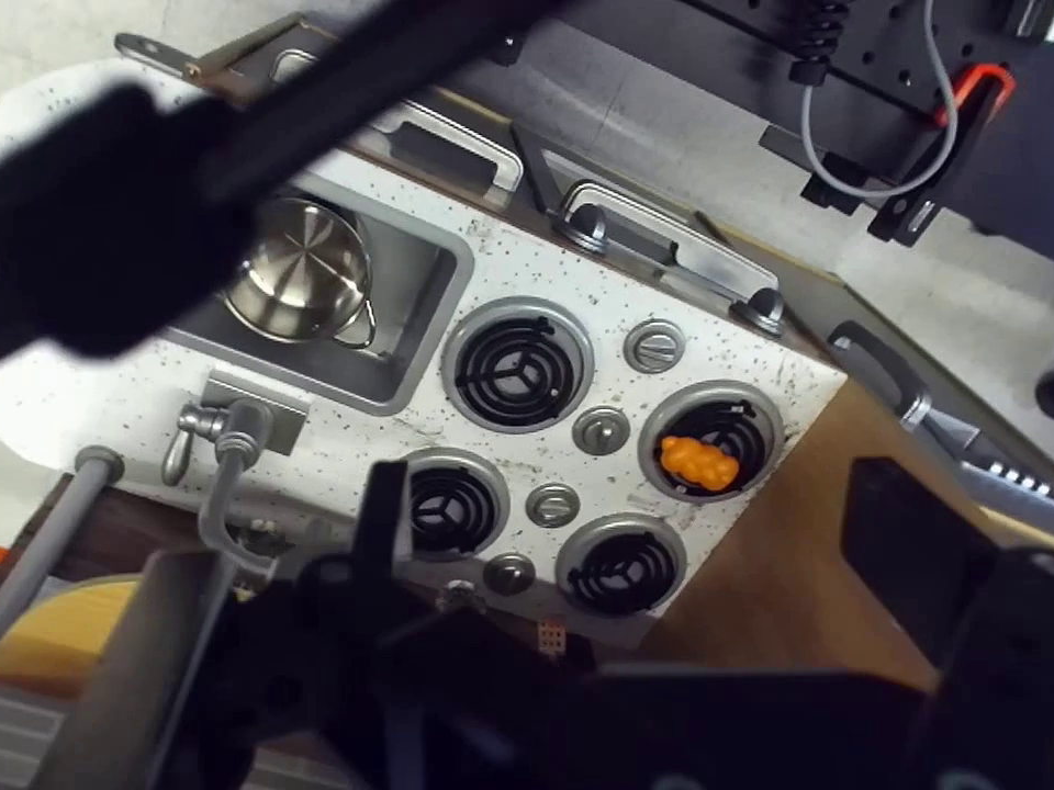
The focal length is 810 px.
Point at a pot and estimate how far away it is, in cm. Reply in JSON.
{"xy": [299, 292], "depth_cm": 68.6}
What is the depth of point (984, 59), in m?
0.478
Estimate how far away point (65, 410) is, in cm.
72.6
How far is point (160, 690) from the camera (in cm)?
8.6
